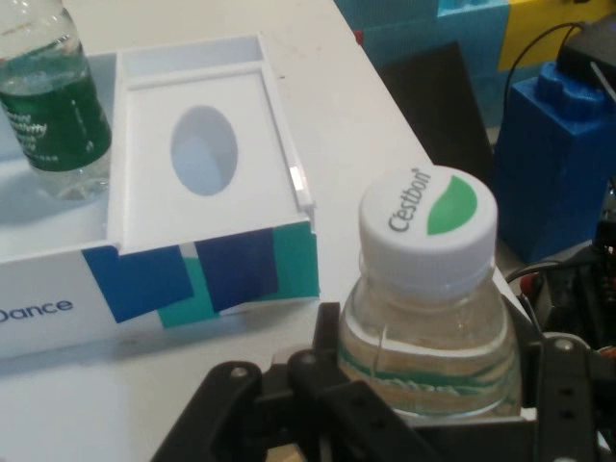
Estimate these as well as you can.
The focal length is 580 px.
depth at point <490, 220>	13.5 cm
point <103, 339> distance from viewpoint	33.9 cm
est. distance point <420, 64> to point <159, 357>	98.9 cm
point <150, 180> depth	33.2 cm
